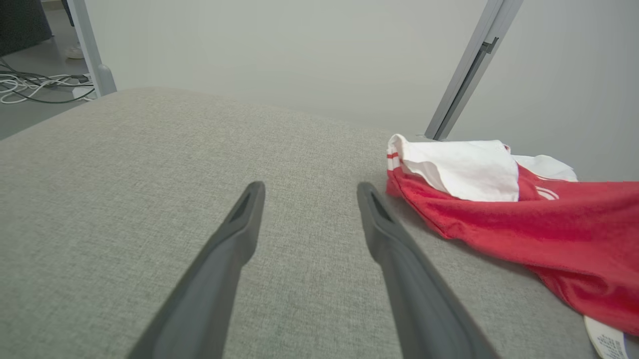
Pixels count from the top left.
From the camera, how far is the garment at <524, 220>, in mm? 184
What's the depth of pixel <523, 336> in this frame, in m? 0.150
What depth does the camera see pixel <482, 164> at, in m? 0.223
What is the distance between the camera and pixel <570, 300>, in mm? 168
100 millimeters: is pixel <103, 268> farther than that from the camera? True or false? True.
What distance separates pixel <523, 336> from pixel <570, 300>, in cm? 5.6
